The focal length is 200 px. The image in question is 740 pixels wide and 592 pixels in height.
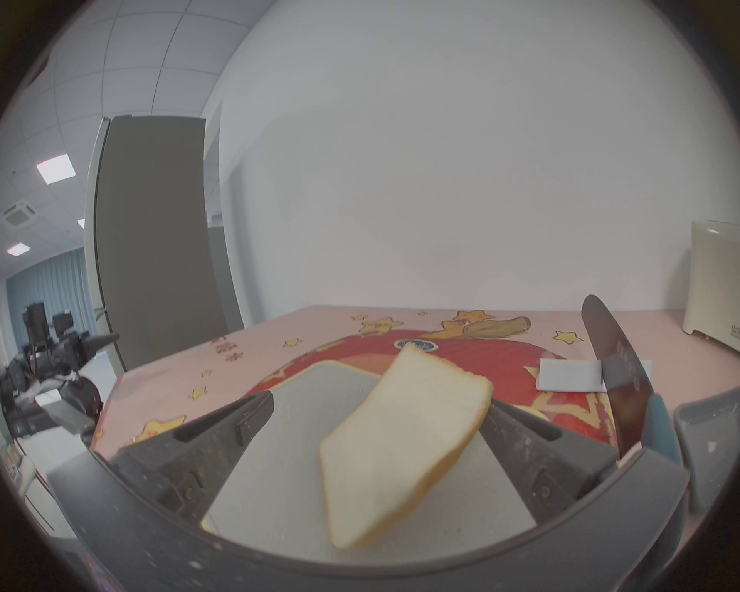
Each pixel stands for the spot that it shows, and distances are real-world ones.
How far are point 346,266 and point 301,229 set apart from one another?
22.5 centimetres

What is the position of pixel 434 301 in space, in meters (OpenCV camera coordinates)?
(0.140, 0.011, 0.418)

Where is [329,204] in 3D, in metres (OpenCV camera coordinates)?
(-0.113, -0.258, 0.528)

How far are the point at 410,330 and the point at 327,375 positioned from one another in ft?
0.54

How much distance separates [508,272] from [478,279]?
0.06 meters

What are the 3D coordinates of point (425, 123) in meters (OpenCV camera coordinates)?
(0.116, -0.357, 0.326)

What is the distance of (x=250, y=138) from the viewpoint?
0.72 metres

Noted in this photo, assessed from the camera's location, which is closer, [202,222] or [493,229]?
[493,229]

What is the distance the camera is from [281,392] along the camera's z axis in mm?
197

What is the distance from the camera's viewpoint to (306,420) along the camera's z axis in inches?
6.05

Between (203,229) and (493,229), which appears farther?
(203,229)

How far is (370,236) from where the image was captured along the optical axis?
0.48 meters

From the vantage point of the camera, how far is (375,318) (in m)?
0.42

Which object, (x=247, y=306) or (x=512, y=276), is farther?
(x=247, y=306)

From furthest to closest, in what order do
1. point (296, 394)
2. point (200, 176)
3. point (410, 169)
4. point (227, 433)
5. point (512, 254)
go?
point (200, 176), point (410, 169), point (512, 254), point (296, 394), point (227, 433)

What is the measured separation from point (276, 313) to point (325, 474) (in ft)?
2.80

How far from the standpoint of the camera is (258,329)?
18.24 inches

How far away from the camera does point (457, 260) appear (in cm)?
37.0

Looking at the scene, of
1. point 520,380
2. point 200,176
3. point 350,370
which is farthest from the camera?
point 200,176

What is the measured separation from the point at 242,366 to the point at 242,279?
95.1cm

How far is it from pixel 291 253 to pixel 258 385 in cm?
55.3

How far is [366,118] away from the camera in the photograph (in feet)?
1.29

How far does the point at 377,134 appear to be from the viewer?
1.287ft
